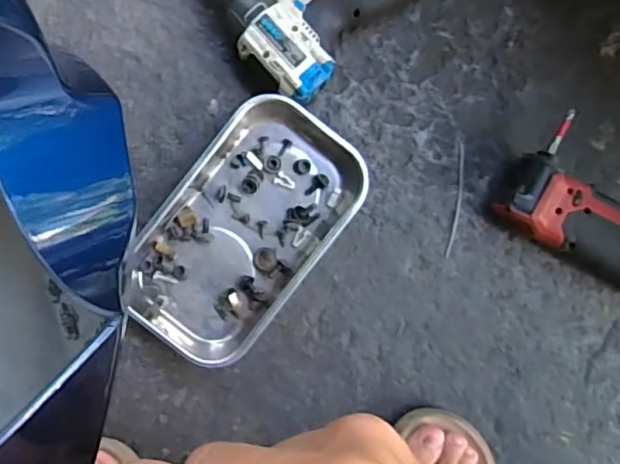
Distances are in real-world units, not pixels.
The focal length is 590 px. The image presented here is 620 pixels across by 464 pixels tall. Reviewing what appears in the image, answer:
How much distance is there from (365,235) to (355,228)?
0.037ft

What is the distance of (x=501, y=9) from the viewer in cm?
56.6

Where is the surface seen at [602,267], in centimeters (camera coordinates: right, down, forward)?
(25.8, 3.2, 55.7)

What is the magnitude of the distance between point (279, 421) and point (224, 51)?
35.4 cm

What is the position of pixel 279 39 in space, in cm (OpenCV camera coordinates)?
(-2.7, -16.4, 50.2)

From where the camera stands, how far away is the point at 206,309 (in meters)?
0.534

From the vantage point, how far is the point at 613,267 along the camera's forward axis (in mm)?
549

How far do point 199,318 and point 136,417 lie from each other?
0.397 feet

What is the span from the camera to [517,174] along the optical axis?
55.9 centimetres

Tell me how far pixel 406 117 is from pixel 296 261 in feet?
0.565

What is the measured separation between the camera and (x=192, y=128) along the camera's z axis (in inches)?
21.54

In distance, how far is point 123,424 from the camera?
555 mm

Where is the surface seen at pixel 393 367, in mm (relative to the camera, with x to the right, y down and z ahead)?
(78, 130, 576)

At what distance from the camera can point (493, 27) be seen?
567 millimetres

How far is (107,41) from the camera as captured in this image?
21.49 inches

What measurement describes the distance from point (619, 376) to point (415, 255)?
222mm

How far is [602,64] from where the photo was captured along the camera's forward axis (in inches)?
22.49

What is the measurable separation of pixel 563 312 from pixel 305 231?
0.847 feet
